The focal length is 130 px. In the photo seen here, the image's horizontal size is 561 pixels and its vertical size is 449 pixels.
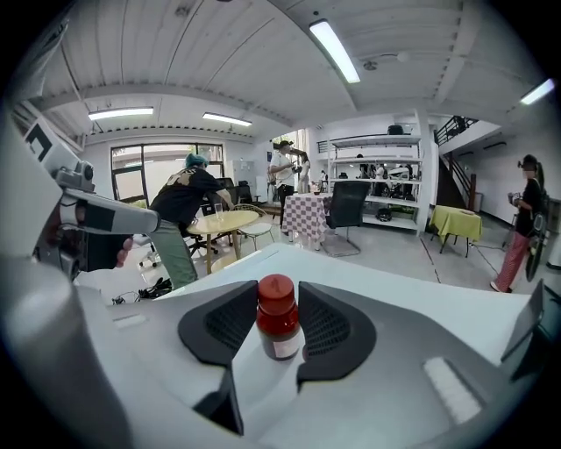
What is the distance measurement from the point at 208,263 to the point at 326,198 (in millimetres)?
1603

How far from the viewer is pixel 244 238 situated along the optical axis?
2.555m

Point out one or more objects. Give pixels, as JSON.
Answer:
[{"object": "small bottle", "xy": [279, 327]}]

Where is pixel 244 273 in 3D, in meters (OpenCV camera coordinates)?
(-0.079, 0.122, 0.287)

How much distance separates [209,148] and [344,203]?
486.7cm

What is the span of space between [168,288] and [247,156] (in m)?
5.003

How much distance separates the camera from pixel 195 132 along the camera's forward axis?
10.867 ft

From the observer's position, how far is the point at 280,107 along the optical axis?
9.025 ft

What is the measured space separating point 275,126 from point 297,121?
826mm

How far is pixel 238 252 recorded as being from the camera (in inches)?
40.78

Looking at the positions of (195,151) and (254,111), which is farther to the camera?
(195,151)

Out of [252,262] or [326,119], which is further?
[326,119]

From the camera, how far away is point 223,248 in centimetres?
221.7

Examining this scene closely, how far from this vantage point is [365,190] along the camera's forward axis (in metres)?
1.456

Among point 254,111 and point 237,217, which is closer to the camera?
point 237,217

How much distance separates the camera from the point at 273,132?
4.127m

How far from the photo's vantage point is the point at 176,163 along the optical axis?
3.520 metres

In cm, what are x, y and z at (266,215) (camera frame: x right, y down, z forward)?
(-38.3, -14.5, 400.2)
